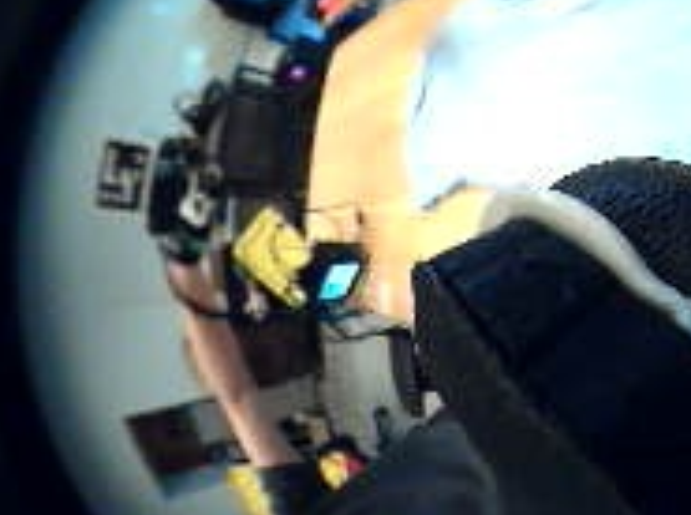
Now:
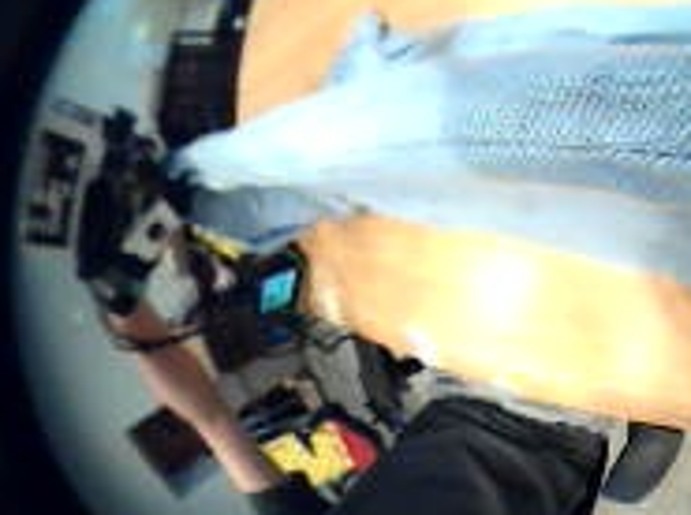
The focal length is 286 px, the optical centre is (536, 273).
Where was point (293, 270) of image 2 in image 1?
[356, 263]
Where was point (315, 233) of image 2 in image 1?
[383, 234]
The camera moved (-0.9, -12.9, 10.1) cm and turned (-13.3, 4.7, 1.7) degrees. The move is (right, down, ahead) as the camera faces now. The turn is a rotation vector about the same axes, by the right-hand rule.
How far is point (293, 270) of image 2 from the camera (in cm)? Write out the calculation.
Same point in image 1: (356, 263)
Lens distortion: too large to triangulate
Estimated depth ≈ 41.4 cm
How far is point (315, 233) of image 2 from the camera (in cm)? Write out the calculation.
Same point in image 1: (383, 234)
Lens distortion: too large to triangulate
Estimated depth ≈ 39.5 cm
